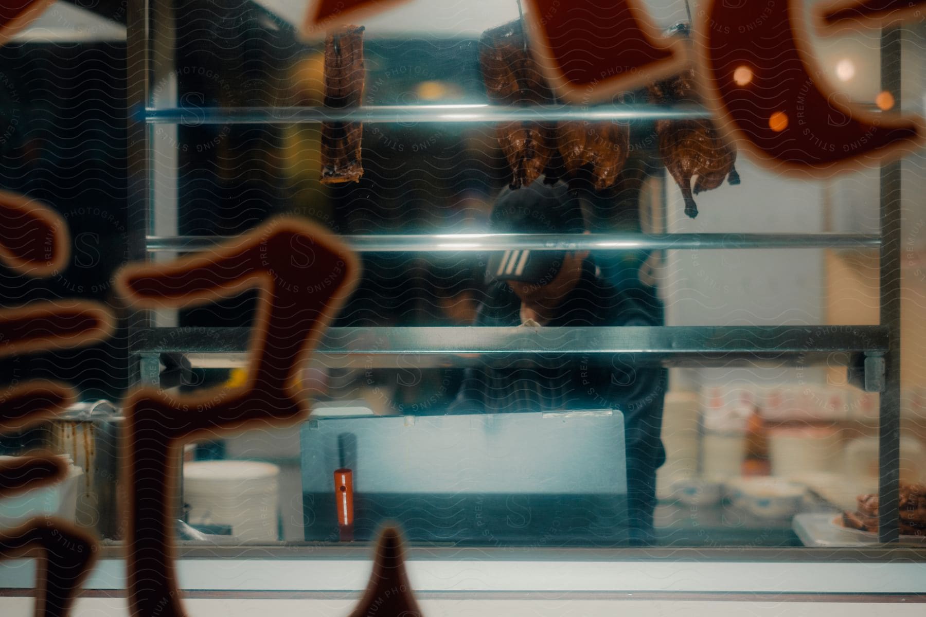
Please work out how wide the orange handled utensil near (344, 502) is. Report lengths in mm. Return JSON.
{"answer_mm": 32}

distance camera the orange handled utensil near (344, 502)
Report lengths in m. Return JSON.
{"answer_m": 1.463}

